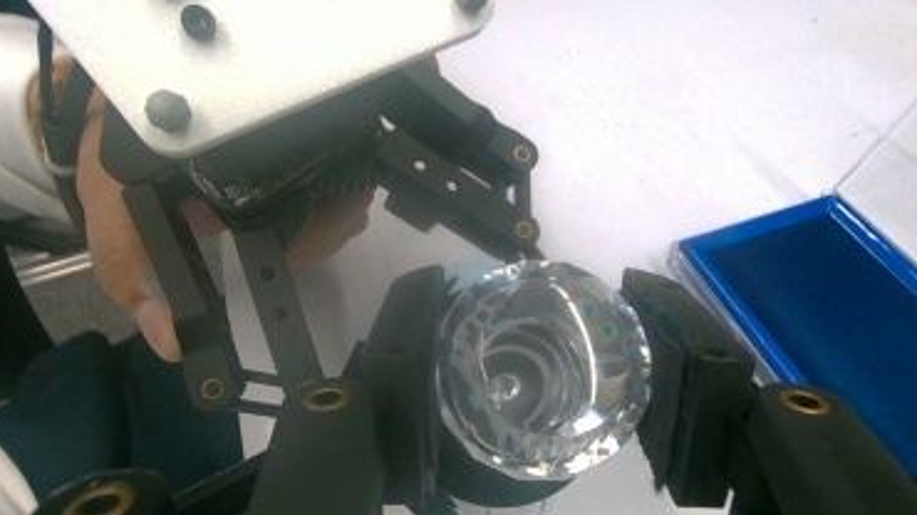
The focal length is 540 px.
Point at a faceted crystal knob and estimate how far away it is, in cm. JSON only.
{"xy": [544, 357], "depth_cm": 8.7}
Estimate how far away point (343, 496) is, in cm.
5.6
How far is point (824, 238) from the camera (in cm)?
23.8
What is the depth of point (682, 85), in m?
0.336
